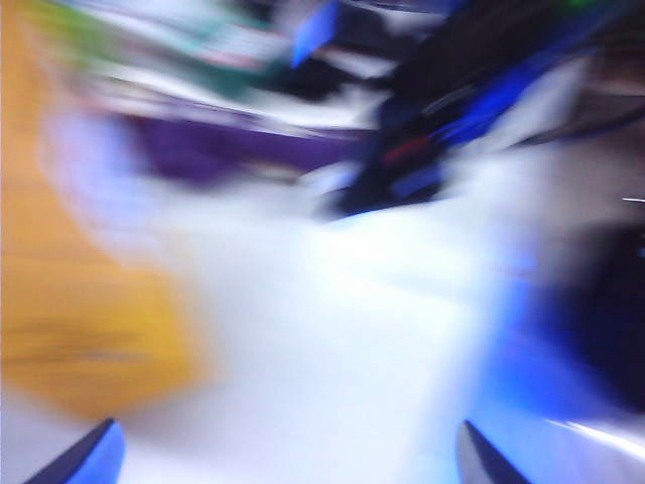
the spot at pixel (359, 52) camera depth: 19 inches
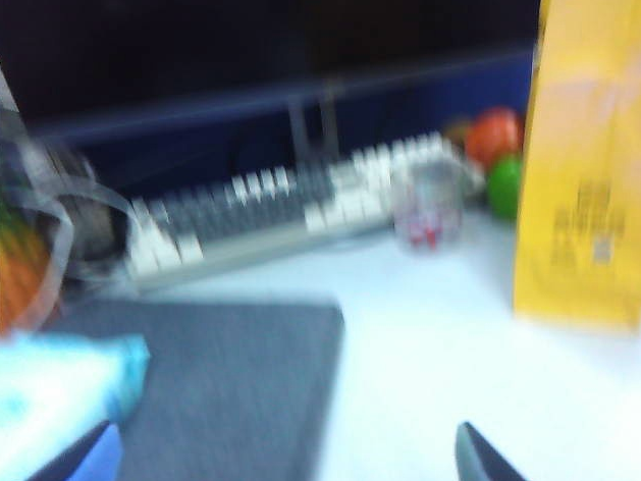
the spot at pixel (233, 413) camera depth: 12 inches
